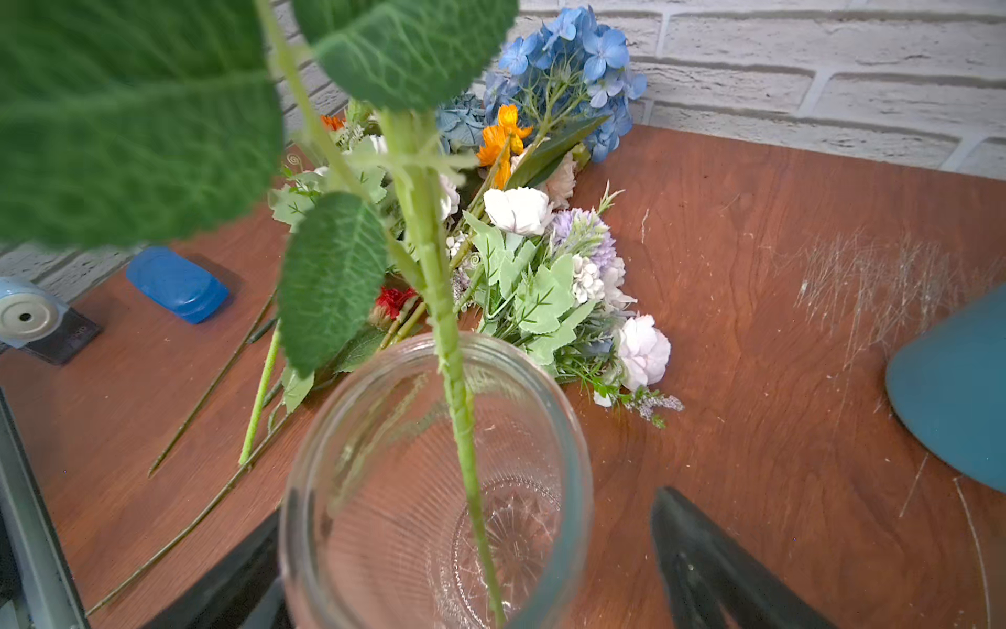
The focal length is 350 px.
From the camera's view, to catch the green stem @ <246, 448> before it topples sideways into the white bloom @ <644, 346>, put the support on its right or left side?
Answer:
right
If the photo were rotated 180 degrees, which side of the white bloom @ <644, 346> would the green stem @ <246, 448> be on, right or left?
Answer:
right
